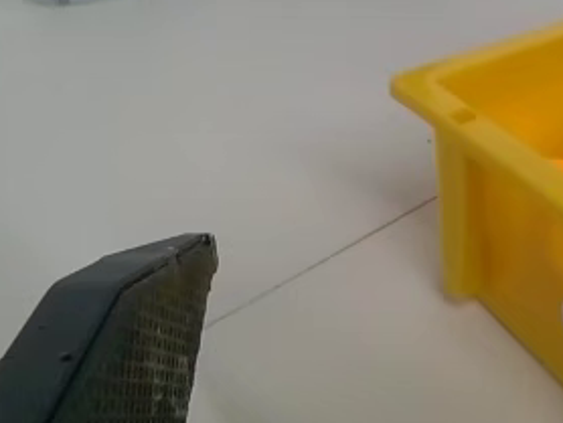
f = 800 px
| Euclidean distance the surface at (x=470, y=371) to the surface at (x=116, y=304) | 188 millimetres |
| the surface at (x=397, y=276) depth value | 287 millimetres |
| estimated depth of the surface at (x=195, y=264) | 100 millimetres |
